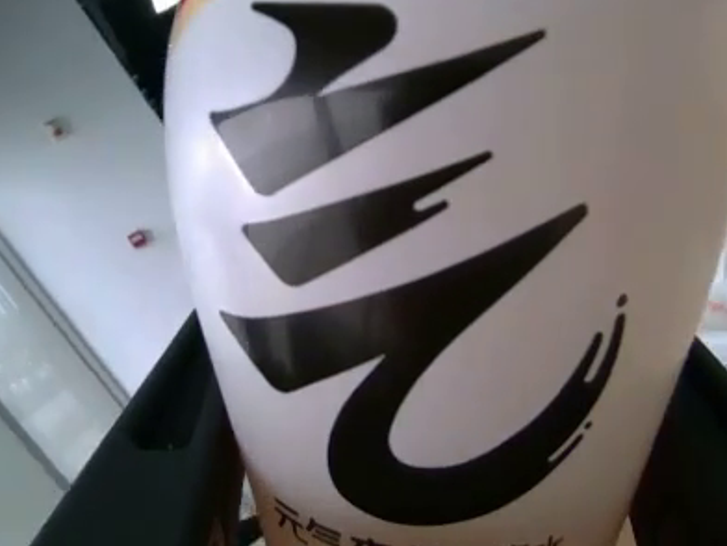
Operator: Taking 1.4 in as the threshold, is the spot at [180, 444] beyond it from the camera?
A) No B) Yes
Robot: B
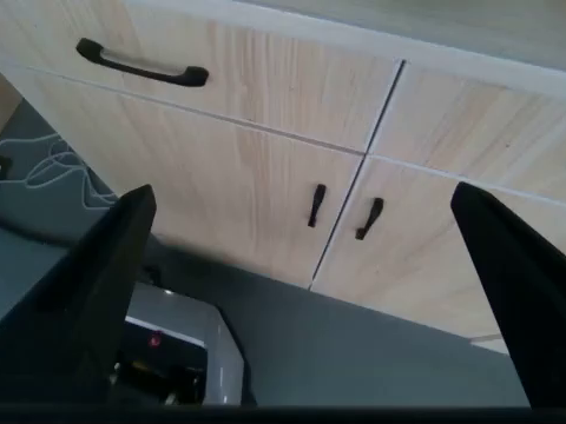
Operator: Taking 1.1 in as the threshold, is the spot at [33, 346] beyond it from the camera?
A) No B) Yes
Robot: B
